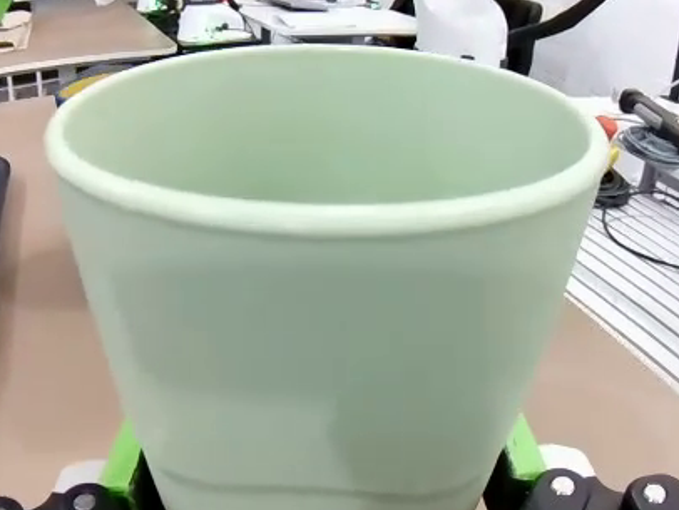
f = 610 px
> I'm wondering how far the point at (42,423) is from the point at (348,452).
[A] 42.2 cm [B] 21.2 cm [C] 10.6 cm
B
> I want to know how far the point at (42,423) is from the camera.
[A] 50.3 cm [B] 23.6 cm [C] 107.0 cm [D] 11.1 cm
B
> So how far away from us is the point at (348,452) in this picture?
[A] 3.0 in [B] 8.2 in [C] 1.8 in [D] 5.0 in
A
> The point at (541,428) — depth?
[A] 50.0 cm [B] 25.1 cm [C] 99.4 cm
B
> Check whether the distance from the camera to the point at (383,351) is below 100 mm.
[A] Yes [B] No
A
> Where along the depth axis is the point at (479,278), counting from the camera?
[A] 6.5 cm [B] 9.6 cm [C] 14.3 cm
A
